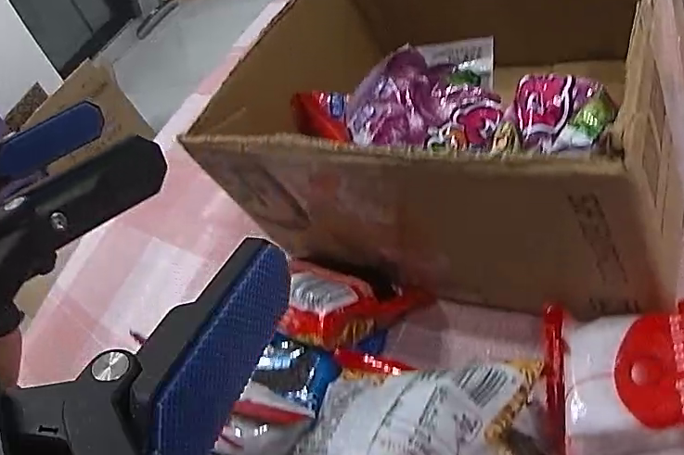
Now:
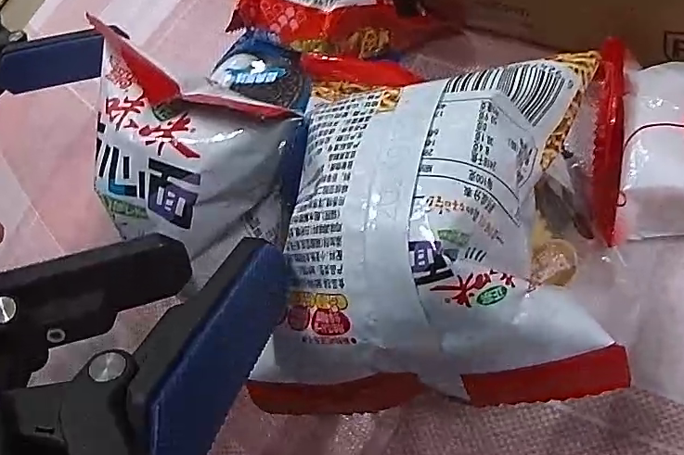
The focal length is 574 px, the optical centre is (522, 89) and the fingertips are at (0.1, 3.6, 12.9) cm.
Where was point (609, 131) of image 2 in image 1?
[555, 385]
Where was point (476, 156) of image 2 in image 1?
[422, 420]
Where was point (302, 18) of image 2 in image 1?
[302, 318]
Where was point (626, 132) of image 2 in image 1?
[566, 387]
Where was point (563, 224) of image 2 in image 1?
out of view
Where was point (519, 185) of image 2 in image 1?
[460, 444]
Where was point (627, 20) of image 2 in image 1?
[561, 290]
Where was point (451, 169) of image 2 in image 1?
[402, 425]
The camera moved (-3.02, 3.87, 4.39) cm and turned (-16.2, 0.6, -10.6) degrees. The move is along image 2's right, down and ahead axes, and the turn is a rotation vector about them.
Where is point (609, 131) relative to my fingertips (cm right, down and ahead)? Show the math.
Same point in image 1: (555, 385)
Lens distortion: significant, but it mostly cancels in the depth
Corrected for the turn = (555, 385) rotated by (16.2, -0.6, 10.6) degrees = (510, 203)
Shift in x = 510 - 609 = -99 px
Pixels from centre = 510 - 522 = -12 px
Depth = (focal length * move right - pixels from centre * move ahead) / shift = (574 * (-3.02) - (-12) * 4.39) / (-99) = (-1733.48 - (-52.68)) / (-99) = -1680.8 / (-99) = 17.0 cm
Right of the camera = (x - centre x) * depth / focal length = (609 - 522) * 17.0 / 574 = 2.6 cm
Down from the camera = (y - centre y) * depth / focal length = (131 - 89) * 17.0 / 574 = 1.2 cm
From the fingertips = (right, down, depth) - fingertips = (2.6, 1.2, 17.0) - (0.1, 3.6, 12.9) = (2.5, -2.4, 4.1) cm
Between the fingers? no
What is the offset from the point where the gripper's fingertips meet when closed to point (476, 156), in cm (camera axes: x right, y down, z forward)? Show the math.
Same point in image 1: (422, 420)
Lens distortion: too large to triangulate
Estimated depth: about 11.7 cm
Right of the camera = (x - centre x) * depth / focal length = (476 - 522) * 11.7 / 574 = -0.9 cm
Down from the camera = (y - centre y) * depth / focal length = (156 - 89) * 11.7 / 574 = 1.4 cm
From the fingertips = (right, down, depth) - fingertips = (-0.9, 1.4, 11.7) - (0.1, 3.6, 12.9) = (-1.0, -2.2, -1.2) cm
Between the fingers? no
